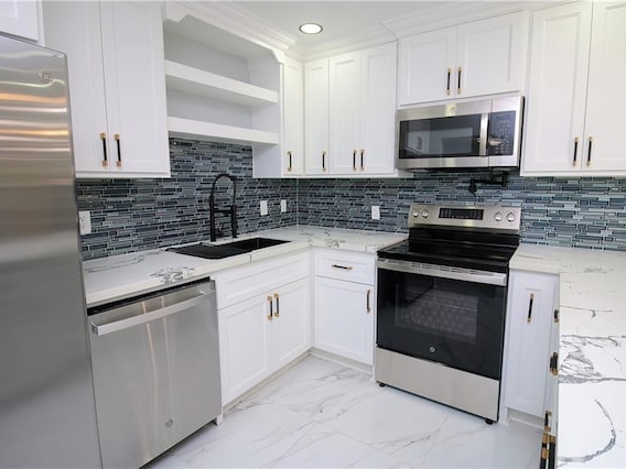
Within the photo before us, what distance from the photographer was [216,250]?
2.36 meters

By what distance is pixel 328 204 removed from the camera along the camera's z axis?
3154 mm

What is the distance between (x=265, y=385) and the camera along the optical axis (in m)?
2.40

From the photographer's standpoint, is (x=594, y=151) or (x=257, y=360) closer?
(x=594, y=151)

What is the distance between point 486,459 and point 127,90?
2.46 m

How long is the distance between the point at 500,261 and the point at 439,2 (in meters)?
1.47

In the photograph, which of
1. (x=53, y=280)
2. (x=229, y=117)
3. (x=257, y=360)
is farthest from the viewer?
(x=229, y=117)

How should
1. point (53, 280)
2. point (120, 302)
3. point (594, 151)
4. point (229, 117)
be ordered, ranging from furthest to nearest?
point (229, 117) → point (594, 151) → point (120, 302) → point (53, 280)

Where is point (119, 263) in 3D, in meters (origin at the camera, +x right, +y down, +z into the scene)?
(-0.98, 0.15, 1.89)

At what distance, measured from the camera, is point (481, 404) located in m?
2.02

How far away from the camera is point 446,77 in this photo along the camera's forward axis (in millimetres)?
2203

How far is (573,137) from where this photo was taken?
6.23 ft

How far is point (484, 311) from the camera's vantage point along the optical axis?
1934 mm

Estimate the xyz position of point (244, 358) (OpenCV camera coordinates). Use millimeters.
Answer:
(-398, 720, 2152)

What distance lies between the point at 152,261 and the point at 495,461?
1.97 metres

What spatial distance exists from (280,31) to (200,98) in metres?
0.68

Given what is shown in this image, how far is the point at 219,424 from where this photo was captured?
6.72ft

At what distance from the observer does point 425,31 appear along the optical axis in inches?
88.2

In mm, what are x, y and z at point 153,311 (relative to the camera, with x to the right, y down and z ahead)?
(-695, 335, 1632)

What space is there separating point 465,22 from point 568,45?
557 millimetres

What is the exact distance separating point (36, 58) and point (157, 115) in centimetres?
76

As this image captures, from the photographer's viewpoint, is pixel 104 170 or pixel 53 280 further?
pixel 104 170

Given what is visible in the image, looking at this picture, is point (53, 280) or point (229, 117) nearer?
point (53, 280)
